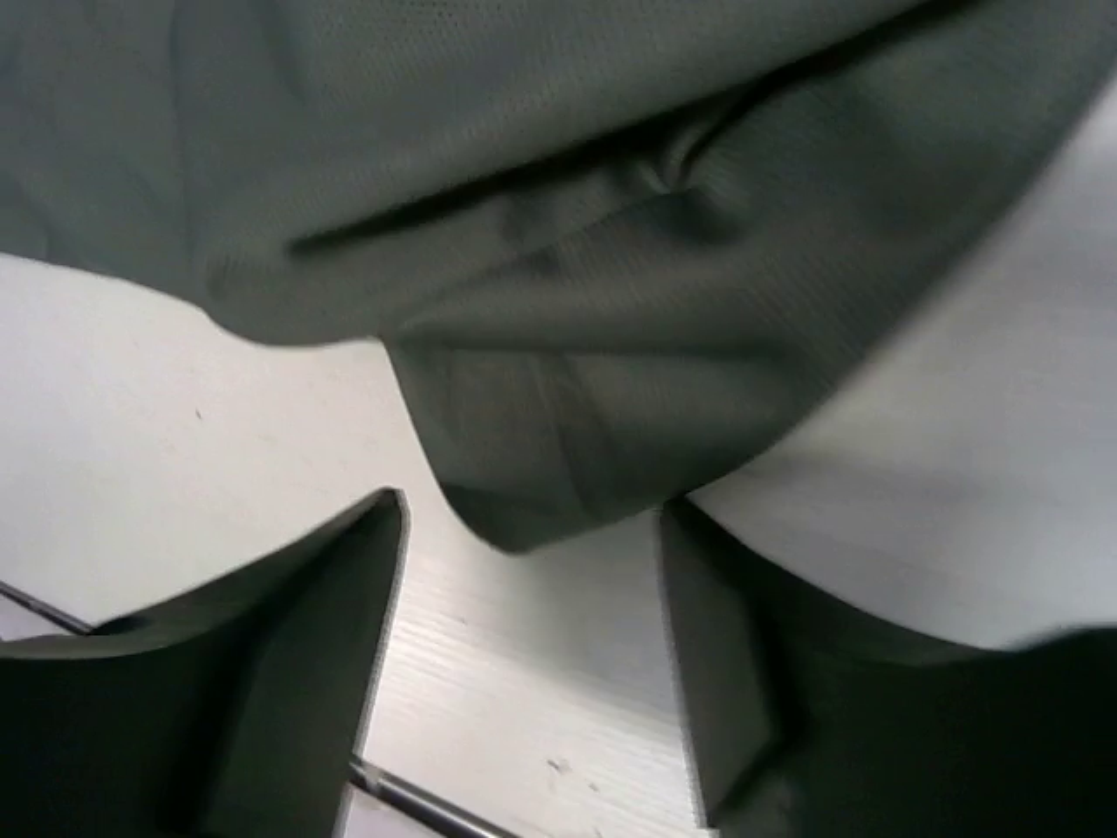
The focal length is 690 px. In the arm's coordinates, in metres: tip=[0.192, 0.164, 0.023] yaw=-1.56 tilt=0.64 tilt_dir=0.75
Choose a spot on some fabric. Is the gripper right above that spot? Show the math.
Fabric: pixel (622, 227)
Spot straight below the gripper: (536, 499)
Gap right in the image: about 0.017 m
Gap up in the image: about 0.060 m
Image right, in the arm's axes = (cos(yaw), sin(yaw)) = (cos(-1.56), sin(-1.56)) = (0.011, -1.000)
Image up, in the arm's axes = (-sin(yaw), cos(yaw)) = (1.000, 0.011)
Move = gap right * image right + gap up * image up = 0.017 * (0.011, -1.000) + 0.060 * (1.000, 0.011) = (0.060, -0.016) m
Target = tip + move = (0.192, 0.164) + (0.060, -0.016) = (0.252, 0.148) m
Length of the move = sqrt(0.060^2 + (-0.016)^2) = 0.062 m
Lined up (within 0.02 m)? 0.062 >= 0.02, so no
